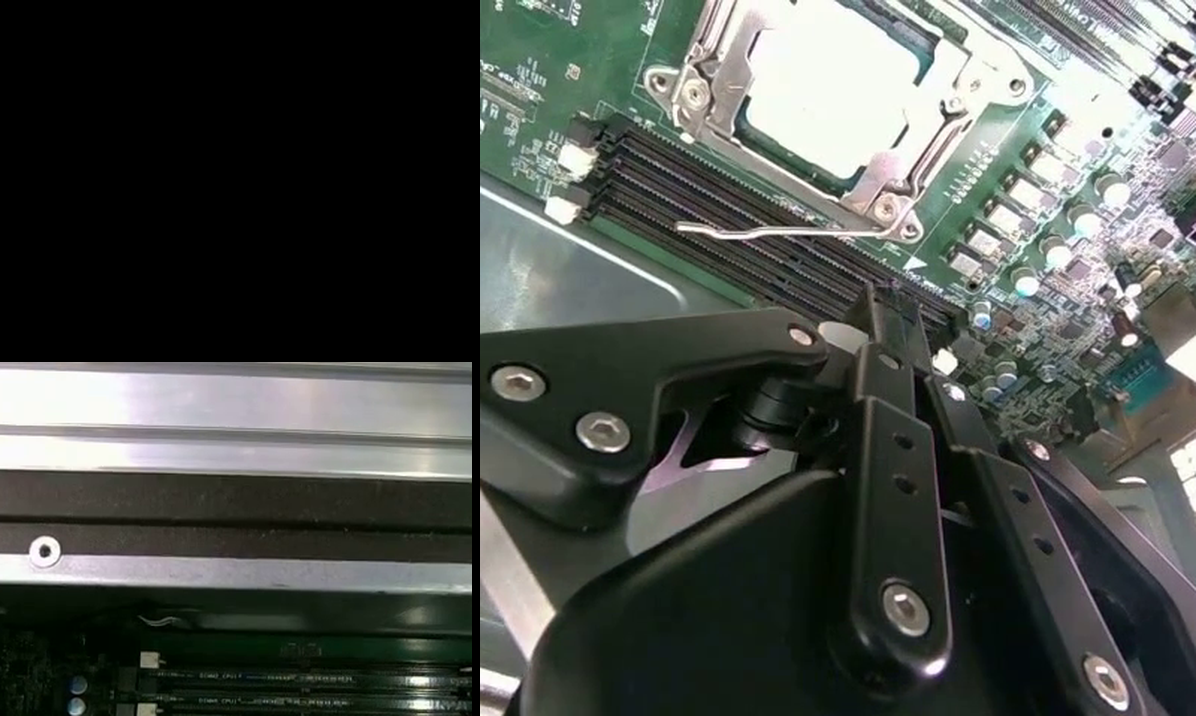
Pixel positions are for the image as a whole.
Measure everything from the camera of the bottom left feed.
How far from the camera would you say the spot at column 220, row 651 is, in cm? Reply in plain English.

The camera sees the spot at column 220, row 651 at a depth of 22.5 cm.

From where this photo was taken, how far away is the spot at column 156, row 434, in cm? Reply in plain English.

From the viewpoint of this photo, the spot at column 156, row 434 is 28.1 cm away.

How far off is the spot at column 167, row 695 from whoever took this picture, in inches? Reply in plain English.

The distance from the camera to the spot at column 167, row 695 is 8.6 in.

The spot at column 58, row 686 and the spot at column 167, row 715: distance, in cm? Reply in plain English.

Between the spot at column 58, row 686 and the spot at column 167, row 715, the distance is 4.9 cm.

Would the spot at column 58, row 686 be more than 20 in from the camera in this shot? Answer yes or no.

No.

